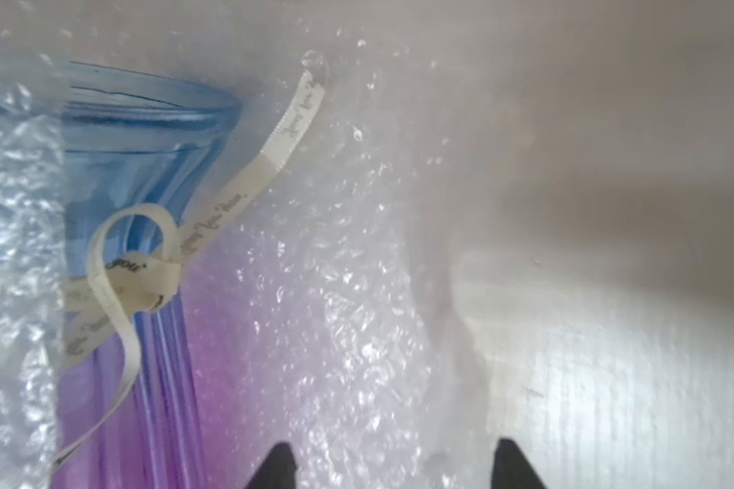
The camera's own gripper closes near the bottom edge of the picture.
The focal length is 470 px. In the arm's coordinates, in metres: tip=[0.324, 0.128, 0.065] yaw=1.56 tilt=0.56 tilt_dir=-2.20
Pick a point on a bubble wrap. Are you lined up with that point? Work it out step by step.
Bubble wrap: at (345, 233)
Spot straight below the gripper: (466, 357)
Gap right in the picture ≈ -0.038 m
Gap up in the picture ≈ 0.035 m
Picture right, in the arm's axes = (cos(yaw), sin(yaw)) = (cos(1.56), sin(1.56)) = (0.011, 1.000)
Picture up, in the arm's axes = (-sin(yaw), cos(yaw)) = (-1.000, 0.011)
Move = gap right × picture right + gap up × picture up = -0.038 × (0.011, 1.000) + 0.035 × (-1.000, 0.011) = (-0.035, -0.038) m
Goal = tip + move = (0.324, 0.128) + (-0.035, -0.038) = (0.289, 0.090) m
Length of the move = √((-0.035)² + (-0.038)²) = 0.052 m
Lined up (within 0.02 m)? 0.052 ≥ 0.02, so no
